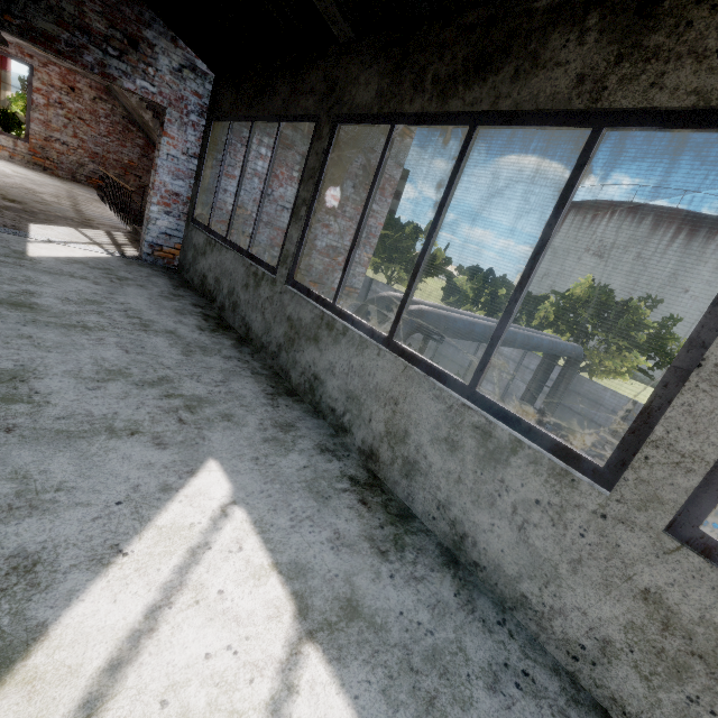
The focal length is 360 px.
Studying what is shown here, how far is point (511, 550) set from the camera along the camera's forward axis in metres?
1.84

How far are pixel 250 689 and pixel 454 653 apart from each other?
33.6 inches

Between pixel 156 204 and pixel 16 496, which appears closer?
pixel 16 496

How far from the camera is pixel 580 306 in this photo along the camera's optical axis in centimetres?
2002

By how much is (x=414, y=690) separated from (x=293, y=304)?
112 inches

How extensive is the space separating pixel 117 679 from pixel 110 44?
6356 mm

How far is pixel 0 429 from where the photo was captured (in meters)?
1.78

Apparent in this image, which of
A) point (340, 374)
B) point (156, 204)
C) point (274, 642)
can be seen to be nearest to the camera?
point (274, 642)

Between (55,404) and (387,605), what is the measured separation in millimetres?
2111

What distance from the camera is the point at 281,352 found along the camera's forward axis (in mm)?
3525

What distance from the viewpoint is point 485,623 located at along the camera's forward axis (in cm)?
171

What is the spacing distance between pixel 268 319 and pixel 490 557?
2.86 meters

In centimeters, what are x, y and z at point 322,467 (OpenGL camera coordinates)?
(-24, -72, -239)

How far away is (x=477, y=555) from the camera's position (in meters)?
1.96

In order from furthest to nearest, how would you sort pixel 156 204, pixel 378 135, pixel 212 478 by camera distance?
pixel 378 135
pixel 156 204
pixel 212 478

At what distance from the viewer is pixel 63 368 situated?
241 centimetres

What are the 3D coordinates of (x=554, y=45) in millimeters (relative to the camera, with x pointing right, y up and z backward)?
(980, 1570, -1798)

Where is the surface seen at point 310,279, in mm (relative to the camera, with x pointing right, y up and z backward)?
(-1051, 1703, -7730)

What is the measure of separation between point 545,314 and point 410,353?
2380cm

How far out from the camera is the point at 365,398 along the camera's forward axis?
2.65 meters

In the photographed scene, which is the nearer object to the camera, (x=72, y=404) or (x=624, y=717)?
(x=624, y=717)

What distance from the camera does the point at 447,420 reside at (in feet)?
7.03

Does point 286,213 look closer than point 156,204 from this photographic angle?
No
